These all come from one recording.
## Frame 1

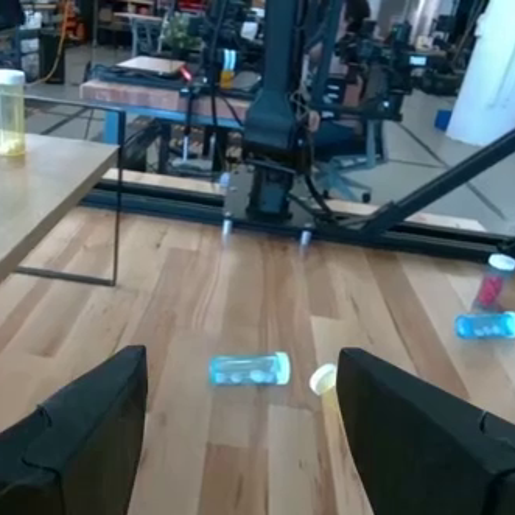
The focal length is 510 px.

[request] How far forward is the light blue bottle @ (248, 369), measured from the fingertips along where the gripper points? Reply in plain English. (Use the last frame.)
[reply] Roughly 26.9 centimetres.
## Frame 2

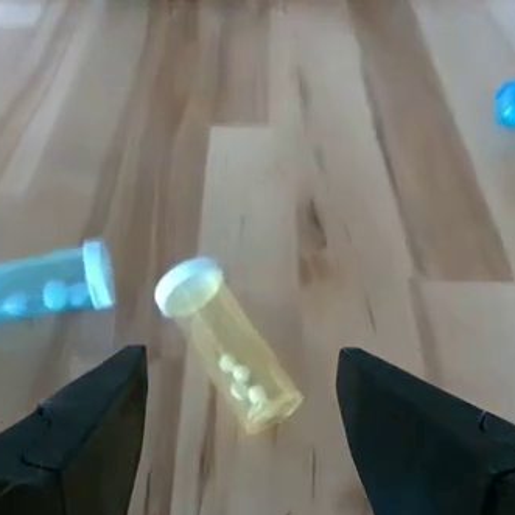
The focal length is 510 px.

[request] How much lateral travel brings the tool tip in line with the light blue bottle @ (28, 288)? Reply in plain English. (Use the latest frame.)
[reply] Looks like 8.1 centimetres left.
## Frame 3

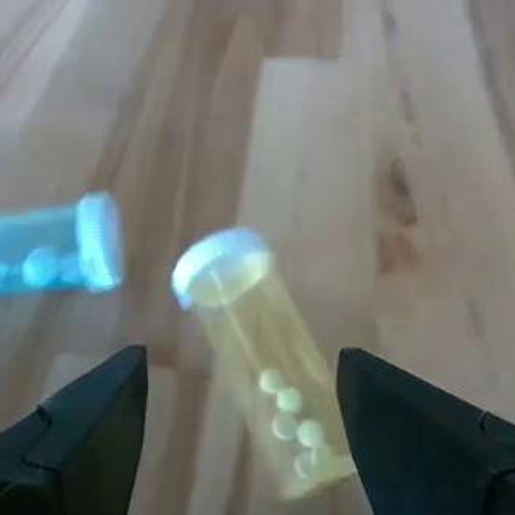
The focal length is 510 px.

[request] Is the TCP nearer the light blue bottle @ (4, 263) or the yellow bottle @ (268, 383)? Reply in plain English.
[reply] Should be the yellow bottle.
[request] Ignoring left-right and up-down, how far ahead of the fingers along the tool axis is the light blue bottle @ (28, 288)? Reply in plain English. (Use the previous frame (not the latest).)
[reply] Close to 9.1 centimetres.
